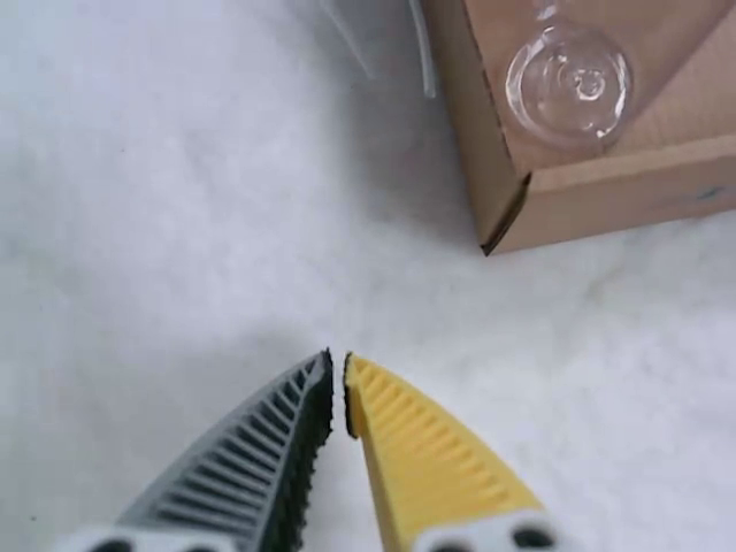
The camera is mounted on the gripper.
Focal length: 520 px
[INFO] the point at [498, 232] depth estimate: 130 mm
[INFO] depth at the point at [154, 455]: 150 mm
[INFO] measured distance the point at [154, 455] to the point at [202, 431]: 15 mm
[INFO] sensor-to-point at [73, 458] distance: 152 mm
[INFO] dist the point at [351, 442] to the point at [426, 131]: 96 mm
[INFO] viewer distance to the point at [630, 169]: 96 mm
[INFO] distance between the point at [73, 458] and the point at [498, 232]: 136 mm
